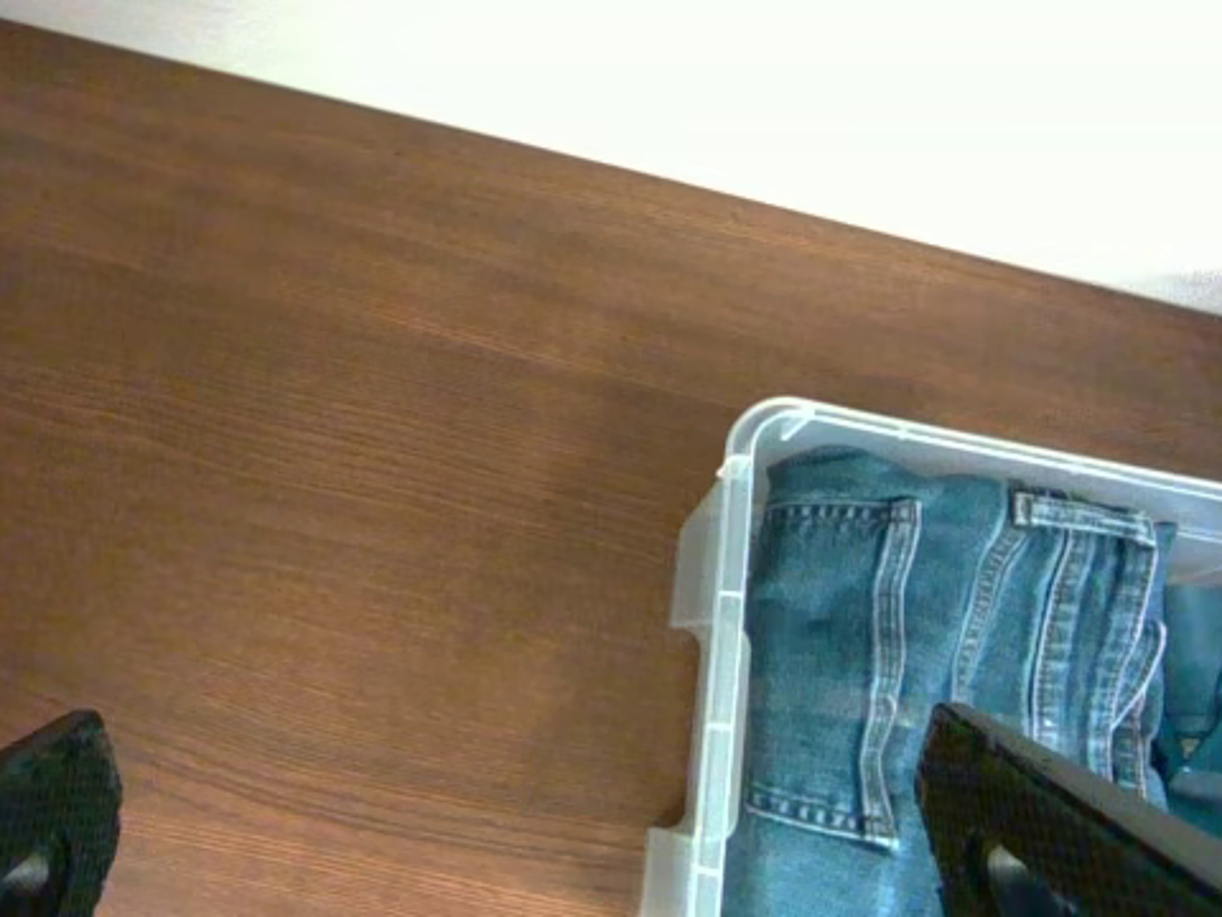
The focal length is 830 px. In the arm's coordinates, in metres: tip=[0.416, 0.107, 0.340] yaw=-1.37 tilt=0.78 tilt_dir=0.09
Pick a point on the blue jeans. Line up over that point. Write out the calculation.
Blue jeans: at (948, 587)
Spot straight below the gripper: (448, 735)
Error right in the image: about 0.209 m
Error up in the image: about 0.061 m
Image right, in the arm's axes = (cos(yaw), sin(yaw)) = (cos(-1.37), sin(-1.37)) = (0.199, -0.980)
Image up, in the arm's axes = (-sin(yaw), cos(yaw)) = (0.980, 0.199)
Move = error right * image right + error up * image up = 0.209 * (0.199, -0.980) + 0.061 * (0.980, 0.199) = (0.101, -0.193) m
Goal = tip + move = (0.416, 0.107) + (0.101, -0.193) = (0.517, -0.086) m
Length of the move = sqrt(0.101^2 + (-0.193)^2) = 0.218 m
Lined up before moving (within 0.02 m)? 0.218 >= 0.02, so no
